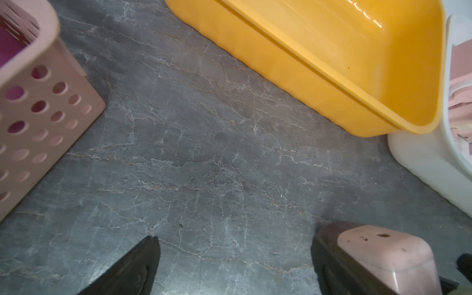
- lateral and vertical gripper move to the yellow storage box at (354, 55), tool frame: Right by 19.3 cm, up by 9.3 cm
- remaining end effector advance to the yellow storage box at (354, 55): 23.6 cm
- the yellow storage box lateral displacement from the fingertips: Right by 19.3 cm
